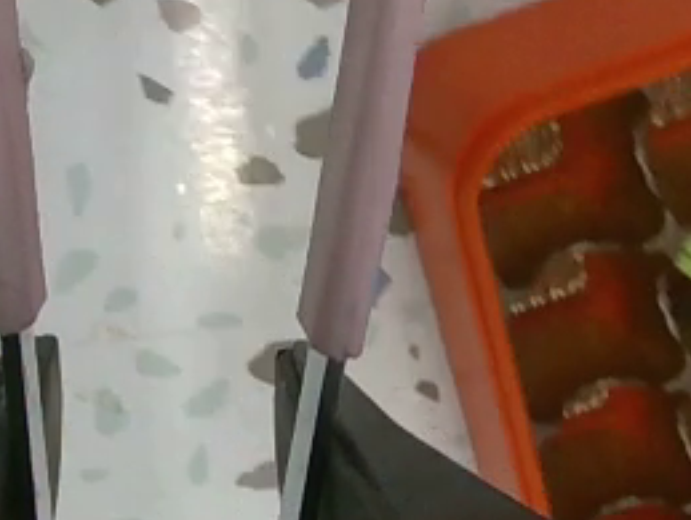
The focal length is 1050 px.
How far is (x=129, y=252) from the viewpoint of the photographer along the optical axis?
11.11 inches

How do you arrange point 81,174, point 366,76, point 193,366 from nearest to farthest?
point 366,76 < point 81,174 < point 193,366

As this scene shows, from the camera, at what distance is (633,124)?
26.7 centimetres

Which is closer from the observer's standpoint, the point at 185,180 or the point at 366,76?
the point at 366,76

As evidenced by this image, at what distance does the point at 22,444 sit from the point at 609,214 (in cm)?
19.1

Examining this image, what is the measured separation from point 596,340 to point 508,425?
0.04 m

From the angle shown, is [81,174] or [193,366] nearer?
[81,174]

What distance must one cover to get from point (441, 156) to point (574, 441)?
0.10 metres

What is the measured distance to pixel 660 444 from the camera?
0.997 feet

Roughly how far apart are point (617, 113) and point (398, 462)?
187 mm

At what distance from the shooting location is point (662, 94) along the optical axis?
264 millimetres

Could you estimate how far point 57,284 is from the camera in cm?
28.1

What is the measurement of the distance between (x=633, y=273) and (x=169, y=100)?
0.13m

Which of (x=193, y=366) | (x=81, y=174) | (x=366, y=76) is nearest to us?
(x=366, y=76)

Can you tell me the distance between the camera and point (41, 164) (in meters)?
0.27

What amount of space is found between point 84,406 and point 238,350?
48mm

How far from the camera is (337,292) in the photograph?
0.360 feet

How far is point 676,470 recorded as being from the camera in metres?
0.31

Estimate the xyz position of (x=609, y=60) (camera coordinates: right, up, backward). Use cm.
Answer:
(5.5, 4.3, -23.3)

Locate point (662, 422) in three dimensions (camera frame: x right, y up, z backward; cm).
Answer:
(8.5, -4.4, -30.2)

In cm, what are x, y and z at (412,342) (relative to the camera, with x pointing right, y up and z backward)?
(1.9, -2.4, -31.8)

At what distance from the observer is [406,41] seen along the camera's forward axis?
105 mm
